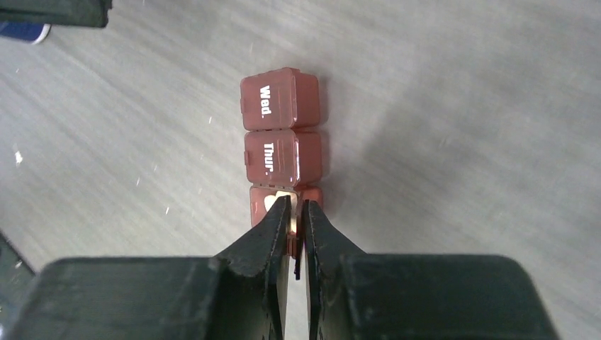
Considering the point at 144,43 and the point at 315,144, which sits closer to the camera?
the point at 315,144

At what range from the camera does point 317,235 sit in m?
0.097

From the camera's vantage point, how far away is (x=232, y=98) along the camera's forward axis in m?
0.190

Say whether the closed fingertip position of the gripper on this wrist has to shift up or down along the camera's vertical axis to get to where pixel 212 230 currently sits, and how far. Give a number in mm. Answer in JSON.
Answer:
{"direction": "down", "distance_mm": 24}

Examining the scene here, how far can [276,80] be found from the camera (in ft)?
0.482

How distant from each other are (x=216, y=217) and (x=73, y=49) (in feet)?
0.607

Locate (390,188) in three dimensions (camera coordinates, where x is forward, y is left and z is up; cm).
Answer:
(15.9, -4.6, -0.9)

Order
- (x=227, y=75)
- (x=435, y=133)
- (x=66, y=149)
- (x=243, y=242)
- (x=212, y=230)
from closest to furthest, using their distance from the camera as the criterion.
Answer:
(x=243, y=242)
(x=435, y=133)
(x=227, y=75)
(x=212, y=230)
(x=66, y=149)

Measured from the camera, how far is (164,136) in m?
0.217

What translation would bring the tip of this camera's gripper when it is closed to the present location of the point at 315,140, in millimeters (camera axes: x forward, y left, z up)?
(3, -9, 32)

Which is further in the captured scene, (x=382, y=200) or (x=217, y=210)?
(x=217, y=210)

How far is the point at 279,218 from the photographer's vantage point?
0.115 m

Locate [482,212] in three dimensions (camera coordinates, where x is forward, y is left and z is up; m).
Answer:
(0.143, -0.085, -0.020)

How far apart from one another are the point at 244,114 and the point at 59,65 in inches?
8.06

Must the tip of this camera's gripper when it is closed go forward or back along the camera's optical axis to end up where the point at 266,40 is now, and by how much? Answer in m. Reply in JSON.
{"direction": "forward", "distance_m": 0.026}

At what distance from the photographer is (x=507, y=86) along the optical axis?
0.436ft

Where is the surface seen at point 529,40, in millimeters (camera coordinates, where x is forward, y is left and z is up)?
(128, -96, 55)

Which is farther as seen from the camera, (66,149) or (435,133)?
(66,149)

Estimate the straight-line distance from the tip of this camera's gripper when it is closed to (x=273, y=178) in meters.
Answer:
0.019

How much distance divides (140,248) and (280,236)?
0.192 meters

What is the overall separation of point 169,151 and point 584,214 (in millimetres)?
234

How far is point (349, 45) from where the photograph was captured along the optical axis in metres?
0.158

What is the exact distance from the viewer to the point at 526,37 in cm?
12.8

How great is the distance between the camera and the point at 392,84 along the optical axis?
0.152 m

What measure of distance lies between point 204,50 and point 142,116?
0.073m

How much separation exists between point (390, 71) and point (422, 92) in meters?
0.019

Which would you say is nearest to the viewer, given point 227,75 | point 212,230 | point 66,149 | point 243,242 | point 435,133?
point 243,242
